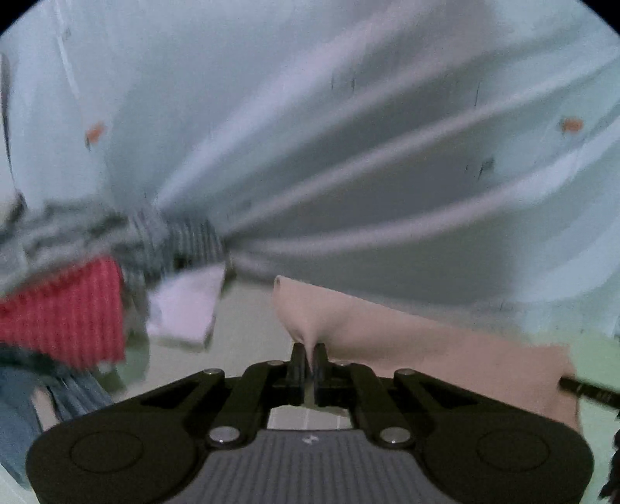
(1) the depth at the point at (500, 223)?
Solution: From where the picture was taken, the point at (500, 223) is about 367 millimetres away.
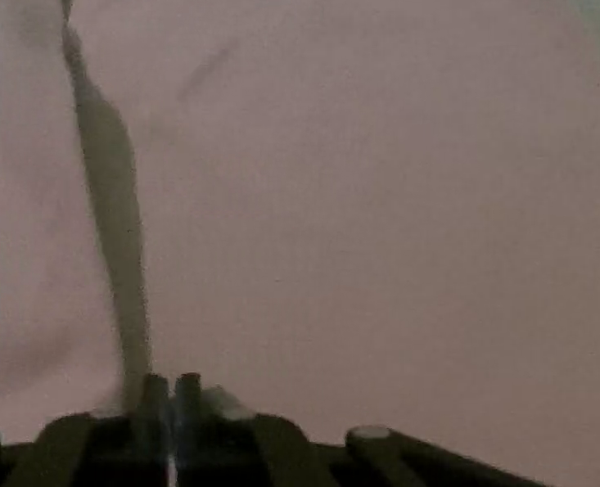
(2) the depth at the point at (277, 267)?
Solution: From where the picture was taken, the point at (277, 267) is about 182 millimetres away.
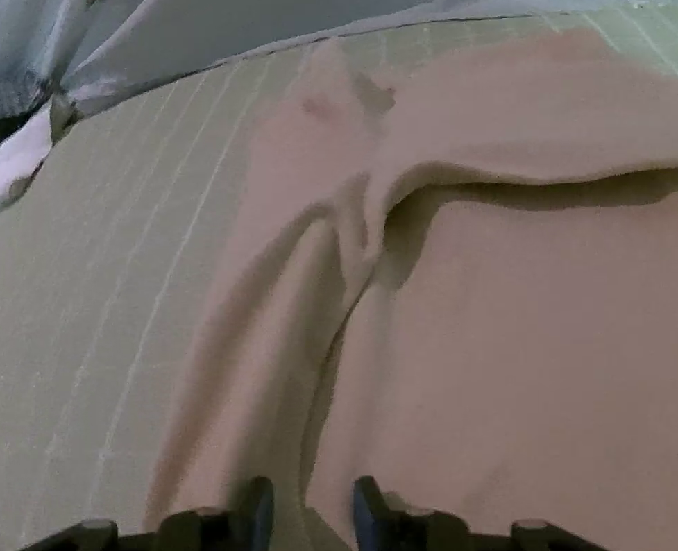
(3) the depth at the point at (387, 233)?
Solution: From where the picture was taken, the point at (387, 233) is about 236 millimetres away.
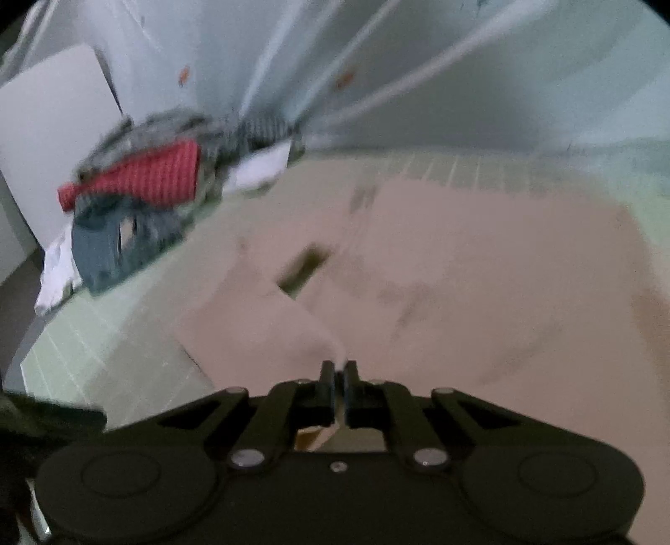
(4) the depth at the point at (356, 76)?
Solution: From where the picture was taken, the point at (356, 76) is about 457 millimetres away.
